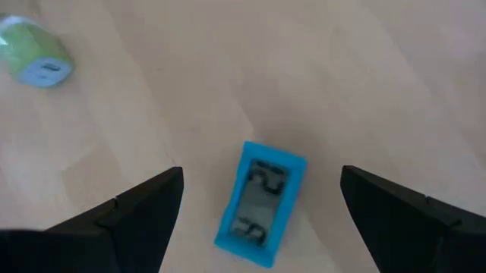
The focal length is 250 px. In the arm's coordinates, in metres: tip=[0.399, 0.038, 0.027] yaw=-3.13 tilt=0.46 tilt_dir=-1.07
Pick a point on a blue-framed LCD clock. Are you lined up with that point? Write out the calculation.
Blue-framed LCD clock: pixel (270, 171)
Where the gripper would land: (272, 171)
Offset right in the picture ≈ -0.001 m
Offset up in the picture ≈ 0.000 m
Picture right, in the arm's axes = (cos(yaw), sin(yaw)) = (cos(-3.13), sin(-3.13)) = (-1.000, -0.012)
Picture up, in the arm's axes = (-sin(yaw), cos(yaw)) = (0.012, -1.000)
Move = offset right × picture right + offset up × picture up = -0.001 × (-1.000, -0.012) + 0.000 × (0.012, -1.000) = (0.001, 0.000) m
Target = tip + move = (0.399, 0.038) + (0.001, 0.000) = (0.400, 0.038) m
Distance to move = √(0.001² + 0.000²) = 0.001 m
Lined up (within 0.02 m)? 0.001 < 0.02, so yes
